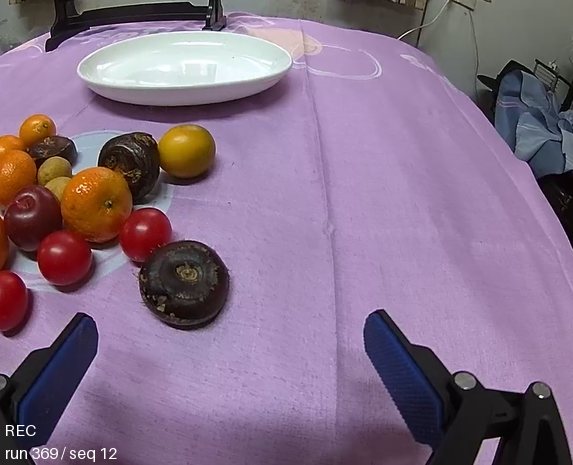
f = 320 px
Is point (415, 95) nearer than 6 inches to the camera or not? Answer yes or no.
No
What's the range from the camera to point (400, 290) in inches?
6.8
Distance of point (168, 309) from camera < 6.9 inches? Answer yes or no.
Yes
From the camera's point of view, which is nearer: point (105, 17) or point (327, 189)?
point (327, 189)
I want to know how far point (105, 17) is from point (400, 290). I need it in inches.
26.9
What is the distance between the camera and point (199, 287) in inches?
5.4
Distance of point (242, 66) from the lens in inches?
14.4
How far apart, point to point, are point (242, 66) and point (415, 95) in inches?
9.0
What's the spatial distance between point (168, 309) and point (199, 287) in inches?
0.7
